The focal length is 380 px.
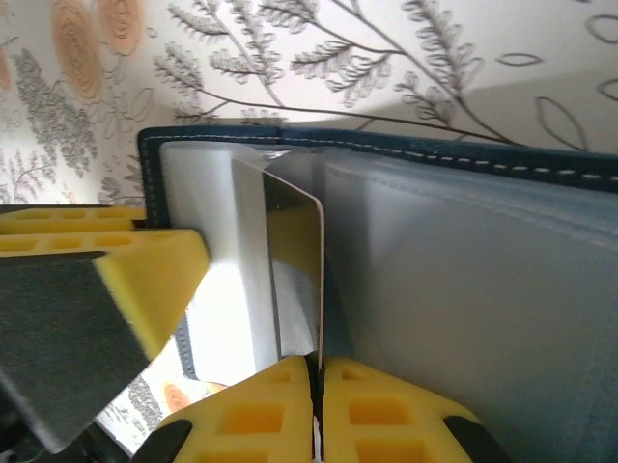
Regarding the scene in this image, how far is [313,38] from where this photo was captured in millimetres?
87

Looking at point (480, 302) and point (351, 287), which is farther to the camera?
point (351, 287)

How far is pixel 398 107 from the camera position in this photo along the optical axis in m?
0.080

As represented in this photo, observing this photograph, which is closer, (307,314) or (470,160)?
(470,160)

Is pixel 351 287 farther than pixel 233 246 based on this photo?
No

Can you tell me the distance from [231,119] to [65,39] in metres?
0.106

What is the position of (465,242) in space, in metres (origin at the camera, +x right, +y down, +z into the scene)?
(0.030, 0.002, 0.072)

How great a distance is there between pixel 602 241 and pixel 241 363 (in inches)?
4.89

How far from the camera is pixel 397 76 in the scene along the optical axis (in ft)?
0.256

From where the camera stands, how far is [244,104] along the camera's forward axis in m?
0.107

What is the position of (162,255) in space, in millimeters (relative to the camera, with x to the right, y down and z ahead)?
(-45, 7, 112)

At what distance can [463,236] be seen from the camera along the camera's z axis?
0.072m

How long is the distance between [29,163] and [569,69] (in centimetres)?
29.2

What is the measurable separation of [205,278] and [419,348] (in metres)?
0.085

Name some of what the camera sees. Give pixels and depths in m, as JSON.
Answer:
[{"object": "card holder", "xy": [435, 145], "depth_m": 0.076}, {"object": "dark grey credit card", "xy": [294, 269], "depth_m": 0.104}]

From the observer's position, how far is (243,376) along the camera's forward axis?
14.8 cm

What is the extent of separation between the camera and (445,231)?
0.244ft

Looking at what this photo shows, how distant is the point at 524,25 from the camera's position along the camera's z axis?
62mm
